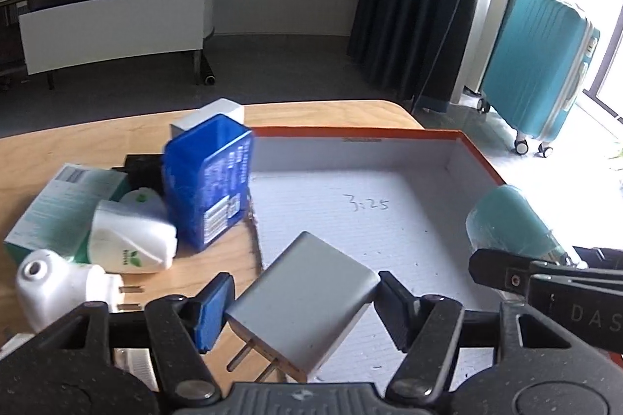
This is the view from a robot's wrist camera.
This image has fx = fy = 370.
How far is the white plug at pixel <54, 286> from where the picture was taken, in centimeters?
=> 16.1 centimeters from the camera.
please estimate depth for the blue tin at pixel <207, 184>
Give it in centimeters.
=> Close to 22.0 centimeters.
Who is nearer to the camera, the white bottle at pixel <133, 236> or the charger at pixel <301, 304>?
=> That would be the charger.
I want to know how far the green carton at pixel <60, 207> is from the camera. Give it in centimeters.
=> Depth: 22.8 centimeters.
